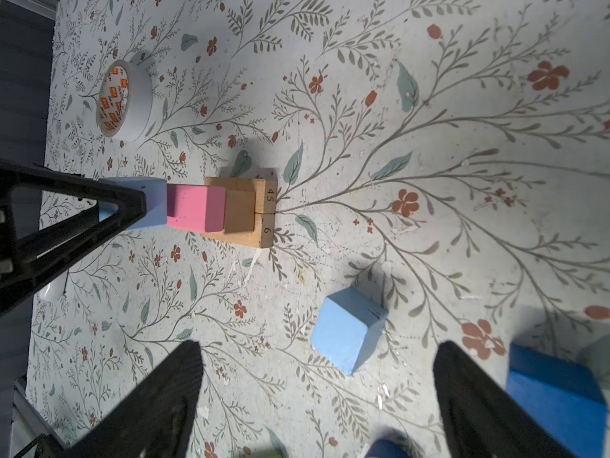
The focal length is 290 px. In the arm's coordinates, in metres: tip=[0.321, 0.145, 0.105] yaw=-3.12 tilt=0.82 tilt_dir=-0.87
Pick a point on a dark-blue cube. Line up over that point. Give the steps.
Dark-blue cube: at (554, 387)
Spot straight below the gripper: (406, 300)
Gap right in the picture ≈ 0.065 m
Gap up in the picture ≈ -0.018 m
Picture right, in the arm's axes = (cos(yaw), sin(yaw)) = (cos(-3.12), sin(-3.12)) = (-1.000, -0.022)
Picture up, in the arm's axes = (-sin(yaw), cos(yaw)) = (0.022, -1.000)
Move = gap right · picture right + gap up · picture up = 0.065 · (-1.000, -0.022) + (-0.018) · (0.022, -1.000) = (-0.065, 0.017) m
Target = tip + move = (0.321, 0.145) + (-0.065, 0.017) = (0.256, 0.162) m
Distance to move = √((-0.065)² + 0.017²) = 0.067 m
Lined up before moving (within 0.02 m)? 0.067 ≥ 0.02, so no
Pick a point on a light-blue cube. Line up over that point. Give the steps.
Light-blue cube: at (352, 320)
Spot straight below the gripper: (406, 300)
Gap right in the picture ≈ -0.020 m
Gap up in the picture ≈ -0.007 m
Picture right, in the arm's axes = (cos(yaw), sin(yaw)) = (cos(-3.12), sin(-3.12)) = (-1.000, -0.022)
Picture up, in the arm's axes = (-sin(yaw), cos(yaw)) = (0.022, -1.000)
Move = gap right · picture right + gap up · picture up = -0.020 · (-1.000, -0.022) + (-0.007) · (0.022, -1.000) = (0.020, 0.007) m
Target = tip + move = (0.321, 0.145) + (0.020, 0.007) = (0.341, 0.152) m
Distance to move = √(0.020² + 0.007²) = 0.021 m
Lined up before moving (within 0.02 m)? 0.021 ≥ 0.02, so no
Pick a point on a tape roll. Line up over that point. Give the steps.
Tape roll: at (130, 102)
Spot straight below the gripper: (406, 300)
Gap right in the picture ≈ -0.298 m
Gap up in the picture ≈ 0.176 m
Picture right, in the arm's axes = (cos(yaw), sin(yaw)) = (cos(-3.12), sin(-3.12)) = (-1.000, -0.022)
Picture up, in the arm's axes = (-sin(yaw), cos(yaw)) = (0.022, -1.000)
Move = gap right · picture right + gap up · picture up = -0.298 · (-1.000, -0.022) + 0.176 · (0.022, -1.000) = (0.302, -0.169) m
Target = tip + move = (0.321, 0.145) + (0.302, -0.169) = (0.623, -0.024) m
Distance to move = √(0.302² + (-0.169)²) = 0.346 m
Lined up before moving (within 0.02 m)? 0.346 ≥ 0.02, so no
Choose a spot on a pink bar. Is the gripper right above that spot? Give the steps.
Pink bar: at (194, 202)
Spot straight below the gripper: (406, 300)
Gap right in the picture ≈ -0.120 m
Gap up in the picture ≈ 0.056 m
Picture right, in the arm's axes = (cos(yaw), sin(yaw)) = (cos(-3.12), sin(-3.12)) = (-1.000, -0.022)
Picture up, in the arm's axes = (-sin(yaw), cos(yaw)) = (0.022, -1.000)
Move = gap right · picture right + gap up · picture up = -0.120 · (-1.000, -0.022) + 0.056 · (0.022, -1.000) = (0.121, -0.053) m
Target = tip + move = (0.321, 0.145) + (0.121, -0.053) = (0.442, 0.092) m
Distance to move = √(0.121² + (-0.053)²) = 0.132 m
Lined up (within 0.02 m)? 0.132 ≥ 0.02, so no
